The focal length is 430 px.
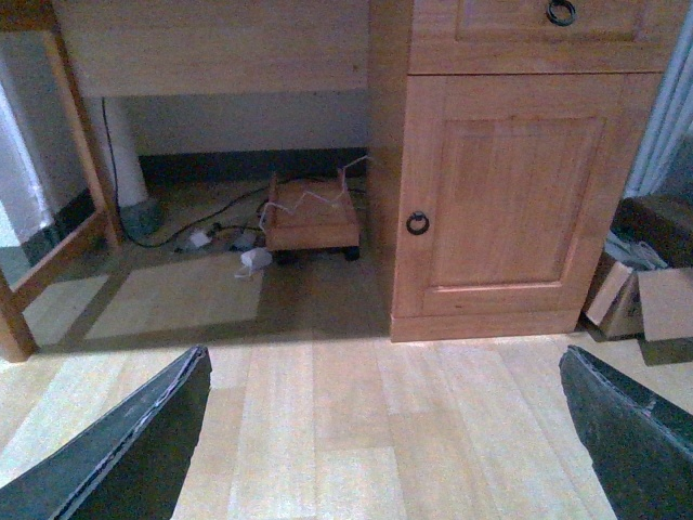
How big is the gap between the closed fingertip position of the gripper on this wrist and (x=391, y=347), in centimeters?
83.3

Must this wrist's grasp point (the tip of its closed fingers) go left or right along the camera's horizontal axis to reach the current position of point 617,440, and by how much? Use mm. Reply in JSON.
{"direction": "right", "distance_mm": 44}

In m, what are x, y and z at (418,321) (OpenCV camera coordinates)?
(0.152, 0.118, 0.914)

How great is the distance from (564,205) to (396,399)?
479 mm

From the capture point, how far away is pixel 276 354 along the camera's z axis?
0.907 metres

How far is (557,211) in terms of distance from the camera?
810 mm

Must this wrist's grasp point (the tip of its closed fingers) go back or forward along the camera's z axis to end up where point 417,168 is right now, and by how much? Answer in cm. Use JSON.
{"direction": "forward", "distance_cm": 64.0}

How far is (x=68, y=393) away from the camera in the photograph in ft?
2.665

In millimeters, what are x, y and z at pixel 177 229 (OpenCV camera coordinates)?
(-564, -120, 1429)

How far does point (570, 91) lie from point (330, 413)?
2.221 ft

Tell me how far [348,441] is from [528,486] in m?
0.283

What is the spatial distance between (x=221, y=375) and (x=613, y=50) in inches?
34.98

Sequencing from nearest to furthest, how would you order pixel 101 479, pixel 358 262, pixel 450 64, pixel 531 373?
pixel 101 479 → pixel 450 64 → pixel 531 373 → pixel 358 262

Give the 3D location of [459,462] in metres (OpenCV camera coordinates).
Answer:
(0.178, 0.312, 0.679)

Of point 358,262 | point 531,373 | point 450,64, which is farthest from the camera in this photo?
point 358,262

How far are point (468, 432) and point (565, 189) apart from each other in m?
0.472

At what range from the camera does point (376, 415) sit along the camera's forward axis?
764 mm

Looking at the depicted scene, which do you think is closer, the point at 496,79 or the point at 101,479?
the point at 101,479

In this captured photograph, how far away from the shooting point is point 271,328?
982 millimetres

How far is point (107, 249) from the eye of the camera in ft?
4.309

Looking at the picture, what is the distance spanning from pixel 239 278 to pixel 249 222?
1.123ft

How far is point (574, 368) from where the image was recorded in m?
0.095

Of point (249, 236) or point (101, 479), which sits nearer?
point (101, 479)

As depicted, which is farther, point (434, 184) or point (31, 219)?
point (31, 219)

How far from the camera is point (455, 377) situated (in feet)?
2.737

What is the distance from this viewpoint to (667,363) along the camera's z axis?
836mm

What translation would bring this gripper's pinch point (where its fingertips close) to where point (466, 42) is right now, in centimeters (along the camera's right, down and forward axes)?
(17.2, -35.8, 54.5)
